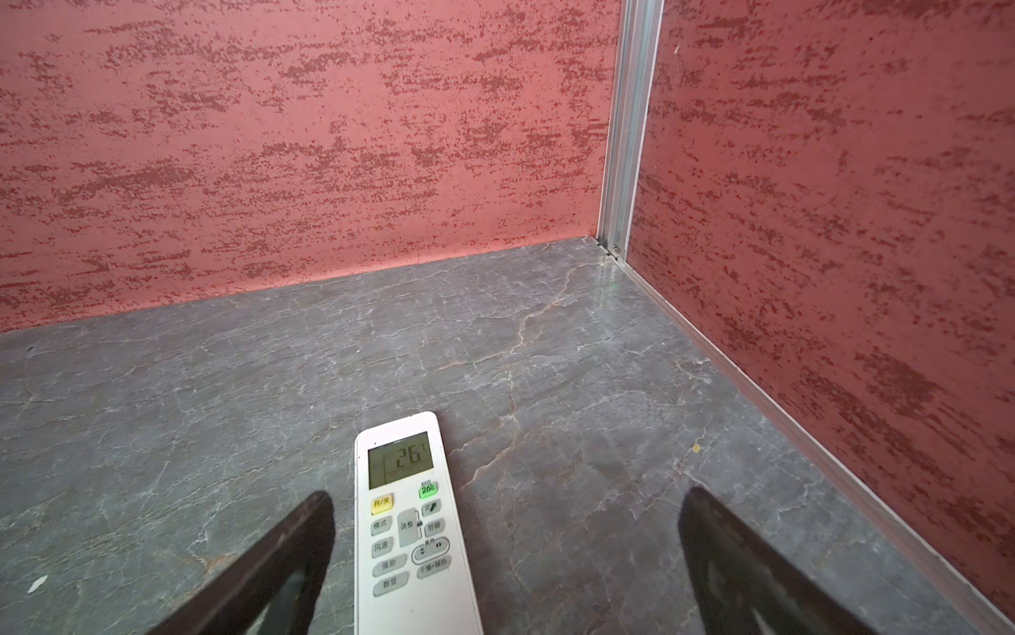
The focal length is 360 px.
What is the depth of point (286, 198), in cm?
40.5
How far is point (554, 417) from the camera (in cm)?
26.0
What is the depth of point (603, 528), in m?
0.201
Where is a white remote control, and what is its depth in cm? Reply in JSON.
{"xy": [414, 578], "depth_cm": 17.7}
